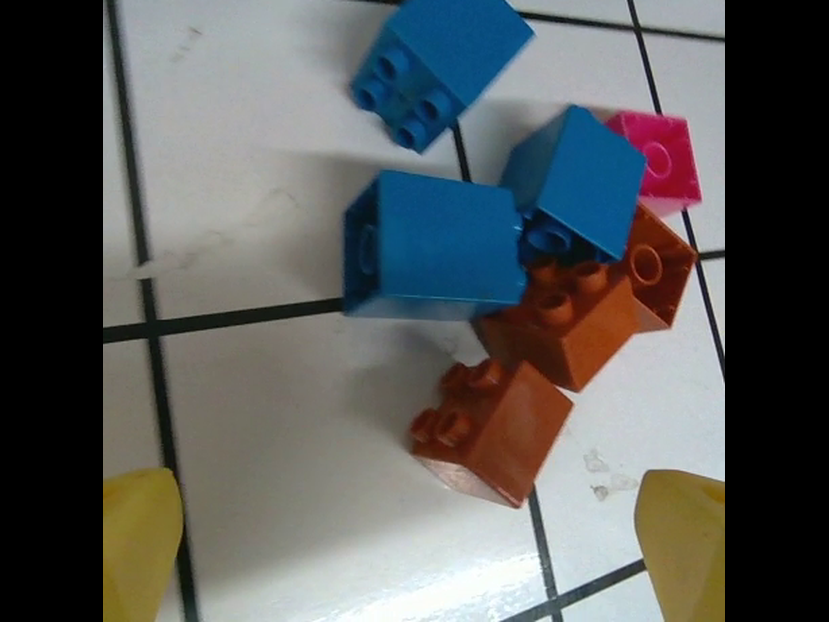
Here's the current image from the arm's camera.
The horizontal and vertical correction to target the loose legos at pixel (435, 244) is 0.007 m right and 0.026 m up.
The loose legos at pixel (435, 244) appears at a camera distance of 0.132 m.
